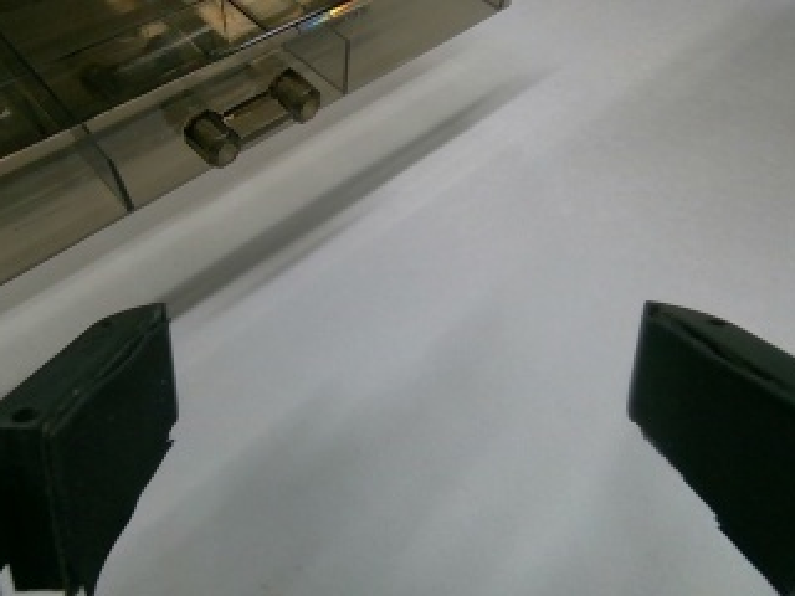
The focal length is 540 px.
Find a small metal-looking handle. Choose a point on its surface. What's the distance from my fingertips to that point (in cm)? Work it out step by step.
Where the fingertips would meet: pixel (389, 334), depth ≈ 11.4 cm
Small metal-looking handle: pixel (289, 103), depth ≈ 13.8 cm
Forward = object depth - fingertip depth = 13.8 - 11.4 = 2.4 cm
Right of the fingertips ≈ -2.3 cm
Down from the fingertips ≈ -5.8 cm
Distance = √(forward² + right² + down²) = √(2.4² + (-2.3)² + (-5.8)²) = 6.7 cm
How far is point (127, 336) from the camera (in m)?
0.075
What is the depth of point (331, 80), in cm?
15.4
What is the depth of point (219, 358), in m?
0.151
